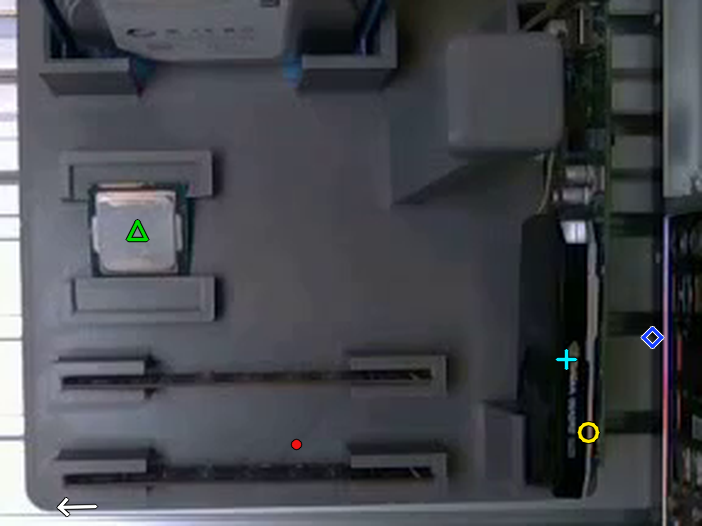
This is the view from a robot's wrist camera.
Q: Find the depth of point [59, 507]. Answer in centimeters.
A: Roughly 35.6cm.
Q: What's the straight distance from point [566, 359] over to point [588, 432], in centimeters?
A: The distance is about 2.4cm.
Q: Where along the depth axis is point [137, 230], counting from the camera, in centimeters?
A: Close to 35.6cm.
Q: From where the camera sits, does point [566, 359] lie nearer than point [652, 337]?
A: yes
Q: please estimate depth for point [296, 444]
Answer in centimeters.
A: It's 36.8cm away.
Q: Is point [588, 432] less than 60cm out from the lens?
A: yes
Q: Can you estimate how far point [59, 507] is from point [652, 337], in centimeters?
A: I'd say 24.3cm.
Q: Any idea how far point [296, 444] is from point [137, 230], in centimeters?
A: Roughly 10.2cm.
